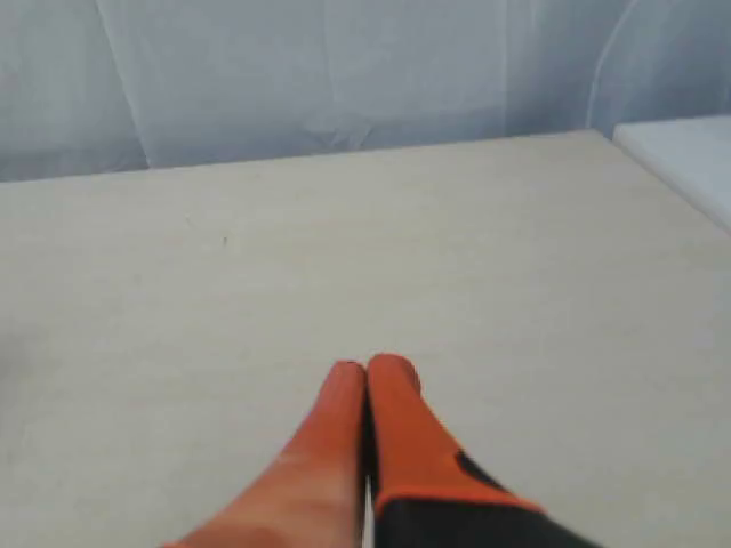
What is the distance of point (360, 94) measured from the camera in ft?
2.364

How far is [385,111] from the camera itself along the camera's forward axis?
736mm

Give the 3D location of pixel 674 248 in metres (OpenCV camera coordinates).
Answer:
(0.269, -0.003, 0.493)

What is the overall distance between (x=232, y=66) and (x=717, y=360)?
583 millimetres

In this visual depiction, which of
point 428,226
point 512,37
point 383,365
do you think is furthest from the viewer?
point 512,37

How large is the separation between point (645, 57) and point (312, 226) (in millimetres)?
511

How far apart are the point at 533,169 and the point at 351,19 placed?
10.88 inches

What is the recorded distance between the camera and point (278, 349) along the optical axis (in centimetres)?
40.2

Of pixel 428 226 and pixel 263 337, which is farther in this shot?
pixel 428 226

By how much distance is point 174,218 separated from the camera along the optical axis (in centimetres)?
57.4

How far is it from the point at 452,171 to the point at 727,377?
0.350 meters

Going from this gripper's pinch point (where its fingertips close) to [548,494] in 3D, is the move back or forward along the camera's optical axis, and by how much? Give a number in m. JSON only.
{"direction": "forward", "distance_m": 0.181}

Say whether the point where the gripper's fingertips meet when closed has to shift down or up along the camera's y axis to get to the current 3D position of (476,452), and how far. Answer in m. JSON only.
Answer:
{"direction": "down", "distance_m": 0.082}

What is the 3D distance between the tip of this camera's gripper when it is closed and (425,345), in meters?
0.286

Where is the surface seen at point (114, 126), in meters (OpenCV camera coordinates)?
(-0.314, -0.158, 0.715)

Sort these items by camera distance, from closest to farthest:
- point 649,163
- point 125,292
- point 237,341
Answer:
1. point 237,341
2. point 125,292
3. point 649,163

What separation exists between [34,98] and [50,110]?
0.021 metres

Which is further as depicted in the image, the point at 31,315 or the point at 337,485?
the point at 31,315

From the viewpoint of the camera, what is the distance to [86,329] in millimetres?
431

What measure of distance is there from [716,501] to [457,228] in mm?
299

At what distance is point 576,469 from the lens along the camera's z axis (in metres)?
0.313

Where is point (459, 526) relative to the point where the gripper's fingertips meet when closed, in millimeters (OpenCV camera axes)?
(9, -4, -58)

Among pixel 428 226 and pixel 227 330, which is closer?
pixel 227 330

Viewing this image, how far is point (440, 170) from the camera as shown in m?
0.645

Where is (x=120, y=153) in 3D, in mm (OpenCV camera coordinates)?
(-315, -127, 735)

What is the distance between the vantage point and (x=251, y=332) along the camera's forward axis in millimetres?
420

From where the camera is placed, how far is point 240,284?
47.2cm
